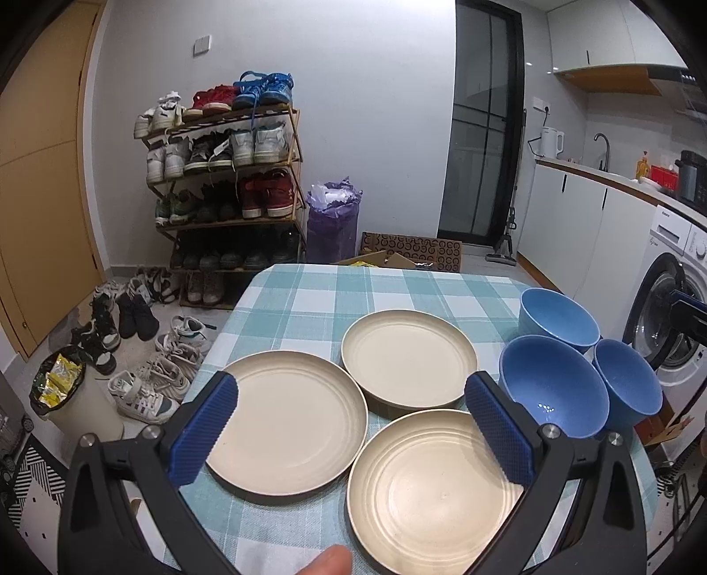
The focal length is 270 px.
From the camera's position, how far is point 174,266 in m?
1.062

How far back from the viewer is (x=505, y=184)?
1665 mm

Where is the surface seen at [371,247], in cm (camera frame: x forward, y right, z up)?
(121.1, 9.2, 20.8)

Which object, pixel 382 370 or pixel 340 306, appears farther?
pixel 340 306

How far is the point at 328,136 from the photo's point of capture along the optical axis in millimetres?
1024

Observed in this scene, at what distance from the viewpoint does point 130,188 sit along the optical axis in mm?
1120

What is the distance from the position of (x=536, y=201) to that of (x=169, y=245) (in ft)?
8.183

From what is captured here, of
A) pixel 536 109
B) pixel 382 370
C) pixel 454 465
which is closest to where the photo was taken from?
pixel 454 465

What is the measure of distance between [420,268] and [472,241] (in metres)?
1.027

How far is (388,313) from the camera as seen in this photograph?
44.0 cm

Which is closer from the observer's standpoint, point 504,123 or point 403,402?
point 403,402

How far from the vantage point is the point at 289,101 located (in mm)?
763

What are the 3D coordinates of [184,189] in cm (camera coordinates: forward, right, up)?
(94.7, -71.5, 44.3)

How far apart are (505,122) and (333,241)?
1654 mm

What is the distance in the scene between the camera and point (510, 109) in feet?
4.508

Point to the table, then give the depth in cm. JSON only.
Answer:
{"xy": [309, 301], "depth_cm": 49.9}

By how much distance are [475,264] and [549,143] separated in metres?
1.121

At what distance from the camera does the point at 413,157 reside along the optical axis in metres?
1.066

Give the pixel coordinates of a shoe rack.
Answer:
[226, 177]
